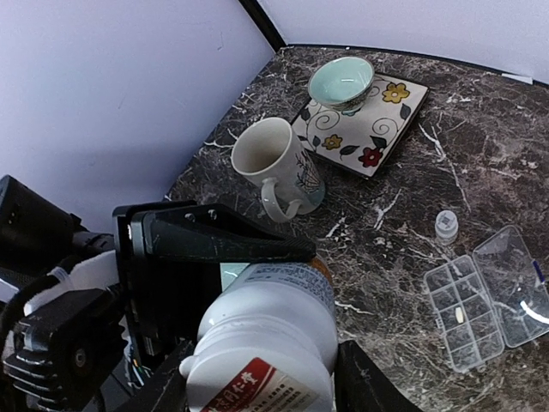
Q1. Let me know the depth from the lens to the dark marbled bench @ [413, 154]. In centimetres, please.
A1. 40.3 cm.

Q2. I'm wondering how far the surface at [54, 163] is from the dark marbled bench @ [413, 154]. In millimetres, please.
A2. It comes to 687 mm.

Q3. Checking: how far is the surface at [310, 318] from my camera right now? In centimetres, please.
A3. It's roughly 8.6 cm from the lens.

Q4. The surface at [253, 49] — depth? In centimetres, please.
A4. The depth is 74.3 cm.

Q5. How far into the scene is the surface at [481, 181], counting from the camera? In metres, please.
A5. 0.328 m or so.

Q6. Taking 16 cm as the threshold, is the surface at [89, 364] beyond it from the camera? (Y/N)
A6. N

